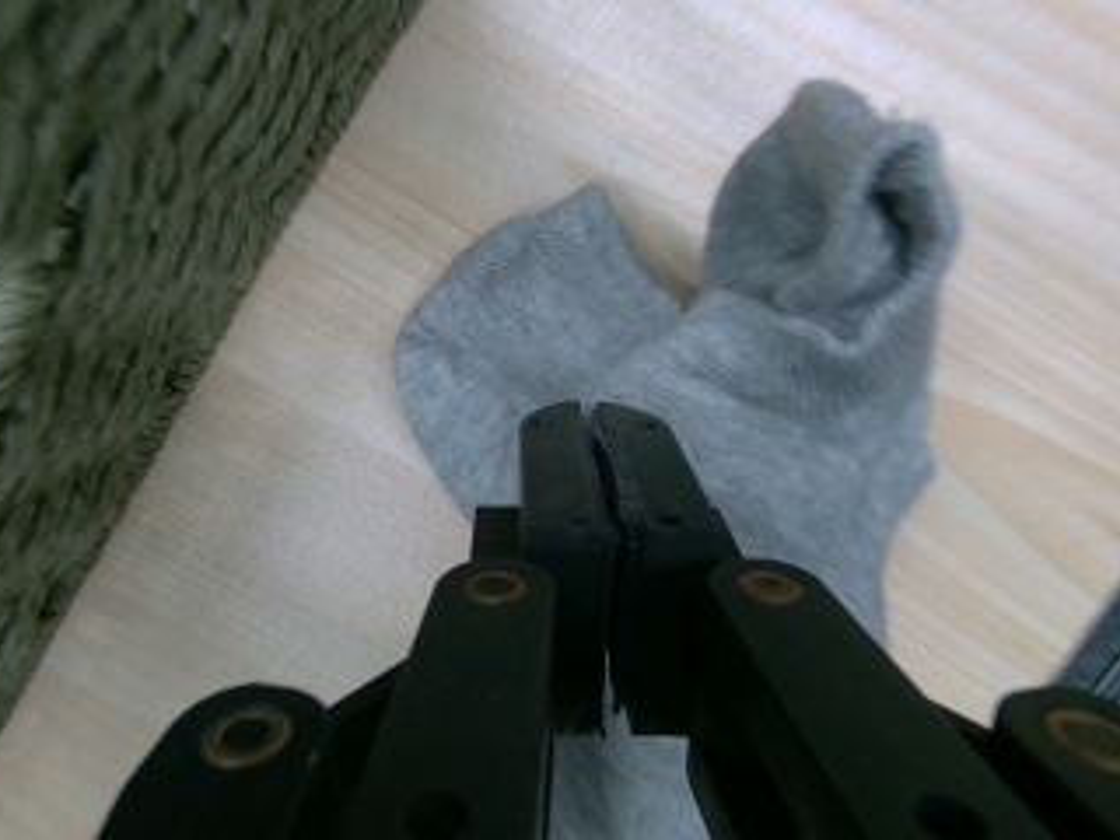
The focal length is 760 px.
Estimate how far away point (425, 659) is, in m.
0.062
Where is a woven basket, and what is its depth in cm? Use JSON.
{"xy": [50, 155], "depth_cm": 7.9}
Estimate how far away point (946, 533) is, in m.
0.161
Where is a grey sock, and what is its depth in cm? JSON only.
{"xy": [544, 306], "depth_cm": 14.3}
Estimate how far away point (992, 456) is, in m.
0.158
